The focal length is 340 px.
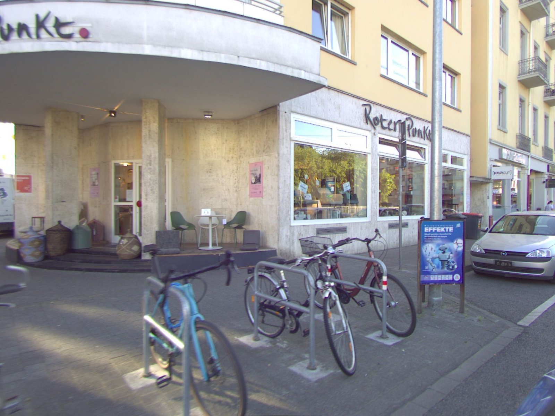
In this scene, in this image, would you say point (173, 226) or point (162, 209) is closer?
point (162, 209)

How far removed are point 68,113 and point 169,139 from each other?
7.76ft

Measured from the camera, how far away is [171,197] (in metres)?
9.02

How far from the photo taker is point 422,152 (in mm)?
12659

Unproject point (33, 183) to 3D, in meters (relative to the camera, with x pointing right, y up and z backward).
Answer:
(-7.17, 0.68, -10.10)

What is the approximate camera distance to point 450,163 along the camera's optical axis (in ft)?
44.6

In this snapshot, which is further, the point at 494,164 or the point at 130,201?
the point at 494,164

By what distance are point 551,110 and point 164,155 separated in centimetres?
2754

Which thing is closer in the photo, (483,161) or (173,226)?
(173,226)

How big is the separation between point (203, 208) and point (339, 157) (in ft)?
44.8

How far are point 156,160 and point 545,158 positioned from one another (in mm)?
26337

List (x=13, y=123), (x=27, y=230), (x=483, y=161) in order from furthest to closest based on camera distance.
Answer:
(x=483, y=161) → (x=13, y=123) → (x=27, y=230)

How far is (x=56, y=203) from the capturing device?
816cm

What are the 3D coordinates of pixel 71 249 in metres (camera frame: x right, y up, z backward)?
(-4.90, -0.94, -8.20)

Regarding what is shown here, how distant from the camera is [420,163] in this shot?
41.8 feet

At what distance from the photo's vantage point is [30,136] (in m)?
10.0

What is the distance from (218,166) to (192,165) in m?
0.68

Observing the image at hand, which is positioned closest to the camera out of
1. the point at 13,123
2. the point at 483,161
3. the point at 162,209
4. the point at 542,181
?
the point at 162,209

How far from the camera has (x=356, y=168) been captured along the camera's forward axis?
10.6 metres

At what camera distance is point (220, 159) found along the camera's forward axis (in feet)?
30.0

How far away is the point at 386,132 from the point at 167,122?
653 centimetres

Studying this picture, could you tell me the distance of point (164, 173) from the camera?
7.98 m

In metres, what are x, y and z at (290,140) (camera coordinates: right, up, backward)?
(0.30, 1.52, -8.07)
